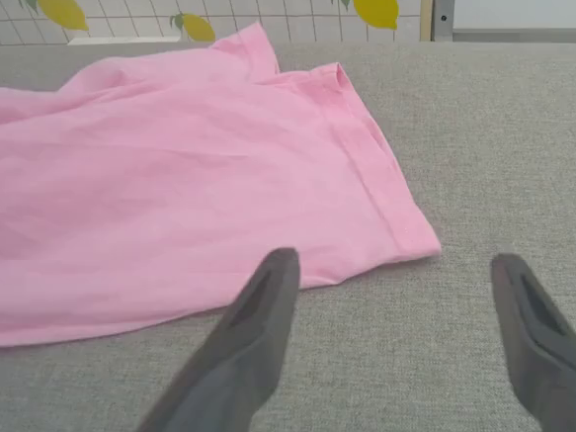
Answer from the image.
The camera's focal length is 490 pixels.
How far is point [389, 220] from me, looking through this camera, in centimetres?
Approx. 23.8 centimetres
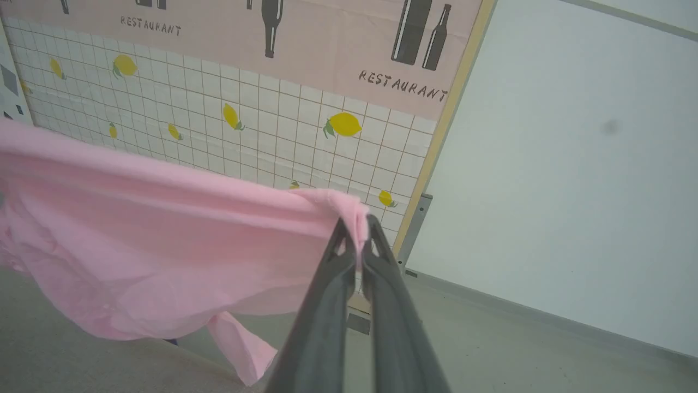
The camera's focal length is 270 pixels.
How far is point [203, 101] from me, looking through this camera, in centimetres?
Approx. 65.4 centimetres
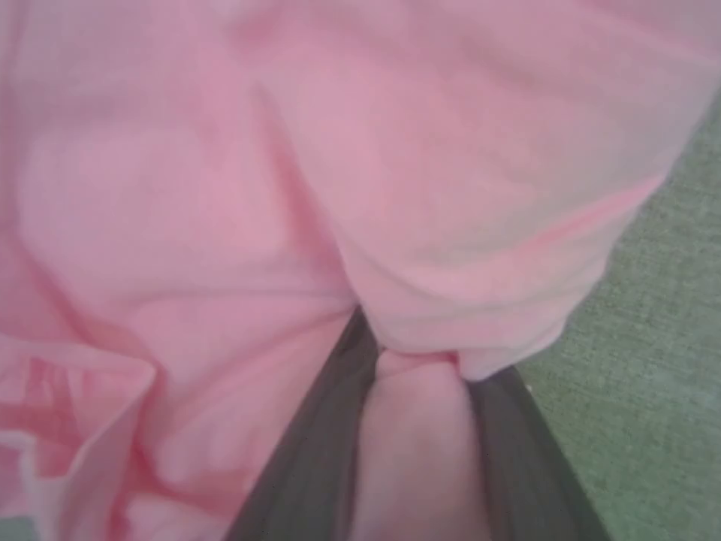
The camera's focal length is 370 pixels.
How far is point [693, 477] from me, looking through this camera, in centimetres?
Approx. 7.7 centimetres
